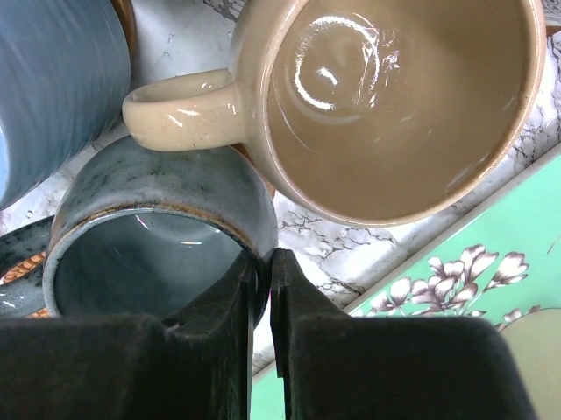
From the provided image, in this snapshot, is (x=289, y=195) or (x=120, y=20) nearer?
(x=289, y=195)

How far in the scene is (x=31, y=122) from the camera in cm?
10.3

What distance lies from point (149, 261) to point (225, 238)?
0.128 feet

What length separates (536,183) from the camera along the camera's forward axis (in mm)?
226

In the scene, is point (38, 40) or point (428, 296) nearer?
point (38, 40)

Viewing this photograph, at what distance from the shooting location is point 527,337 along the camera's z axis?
277 mm

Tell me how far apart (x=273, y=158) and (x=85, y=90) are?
80 millimetres

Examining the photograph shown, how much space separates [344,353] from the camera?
3.2cm

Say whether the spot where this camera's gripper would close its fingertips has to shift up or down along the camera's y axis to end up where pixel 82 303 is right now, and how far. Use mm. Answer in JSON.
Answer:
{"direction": "down", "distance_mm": 19}

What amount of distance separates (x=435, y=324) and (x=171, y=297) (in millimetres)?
153

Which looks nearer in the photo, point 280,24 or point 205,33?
point 280,24

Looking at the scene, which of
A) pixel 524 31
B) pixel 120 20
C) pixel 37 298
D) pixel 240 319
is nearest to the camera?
pixel 240 319

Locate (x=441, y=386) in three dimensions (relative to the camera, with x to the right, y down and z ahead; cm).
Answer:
(1.4, 1.6, 3.0)

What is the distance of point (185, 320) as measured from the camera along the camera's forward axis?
0.074 meters

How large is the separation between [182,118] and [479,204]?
0.210 metres

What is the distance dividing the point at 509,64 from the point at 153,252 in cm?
16.4

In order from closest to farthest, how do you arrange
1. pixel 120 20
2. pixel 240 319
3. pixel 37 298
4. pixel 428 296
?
pixel 240 319 < pixel 37 298 < pixel 120 20 < pixel 428 296

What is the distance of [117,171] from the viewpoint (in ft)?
0.389

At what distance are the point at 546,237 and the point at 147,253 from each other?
271 millimetres

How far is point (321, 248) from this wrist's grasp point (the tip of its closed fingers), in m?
0.097

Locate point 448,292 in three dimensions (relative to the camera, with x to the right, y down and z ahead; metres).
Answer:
(0.129, 0.063, 0.266)

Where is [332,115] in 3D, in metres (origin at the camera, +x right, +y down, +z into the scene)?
(0.028, -0.053, 0.188)

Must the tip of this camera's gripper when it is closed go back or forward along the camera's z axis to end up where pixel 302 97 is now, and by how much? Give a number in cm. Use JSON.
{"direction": "forward", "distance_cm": 3.4}

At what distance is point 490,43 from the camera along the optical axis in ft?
0.355

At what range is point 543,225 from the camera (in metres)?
0.243

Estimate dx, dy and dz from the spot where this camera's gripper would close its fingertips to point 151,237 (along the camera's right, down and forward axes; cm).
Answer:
(-5.9, -0.5, 2.4)

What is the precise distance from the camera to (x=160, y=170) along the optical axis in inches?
4.64
